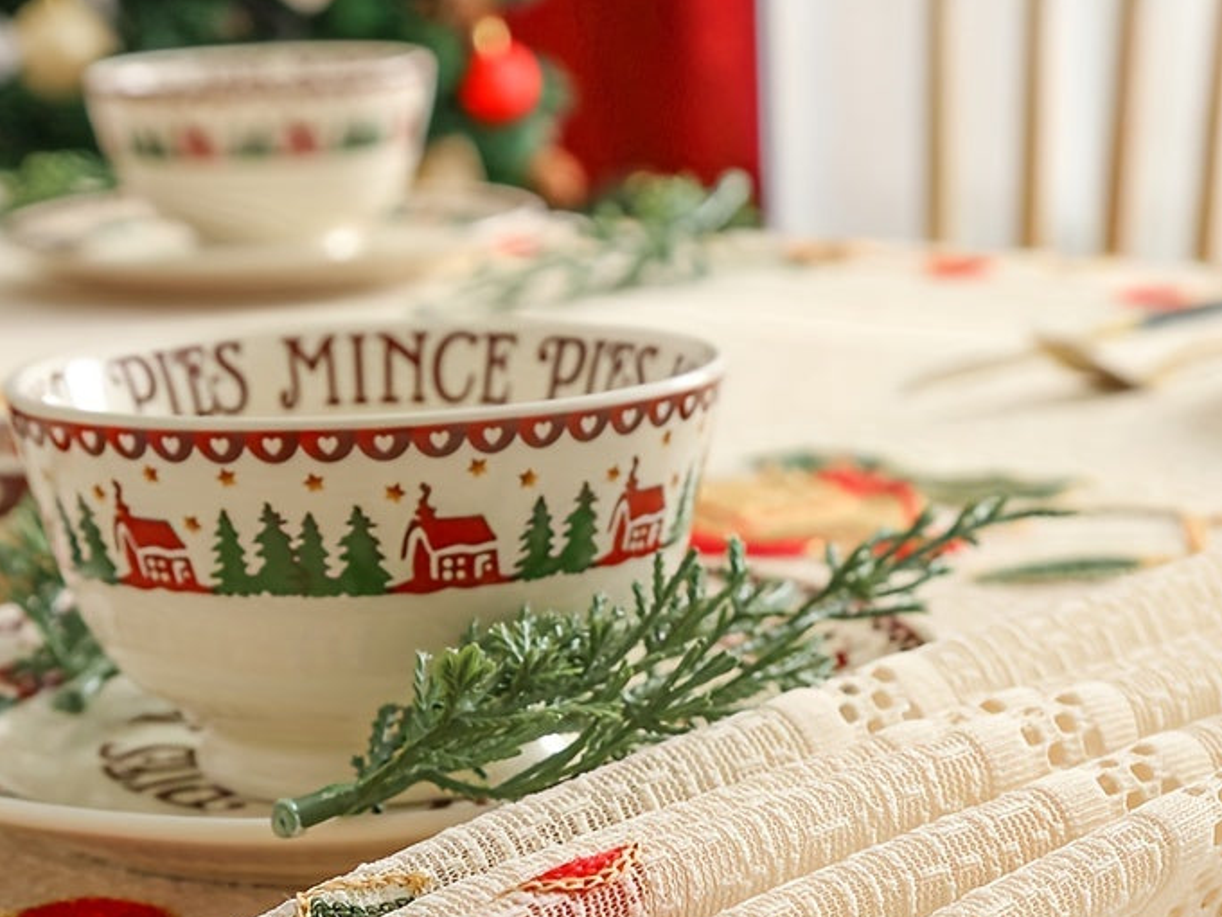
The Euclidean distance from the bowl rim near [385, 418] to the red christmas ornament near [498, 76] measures 1311 millimeters.
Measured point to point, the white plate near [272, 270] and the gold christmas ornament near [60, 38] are 650 millimeters apart.
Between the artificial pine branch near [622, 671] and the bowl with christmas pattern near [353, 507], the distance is 65 millimeters.
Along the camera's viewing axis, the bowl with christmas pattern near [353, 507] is 675 millimeters out.
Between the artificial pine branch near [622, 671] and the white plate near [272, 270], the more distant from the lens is the white plate.
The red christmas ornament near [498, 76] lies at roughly 1946 millimeters from the camera.
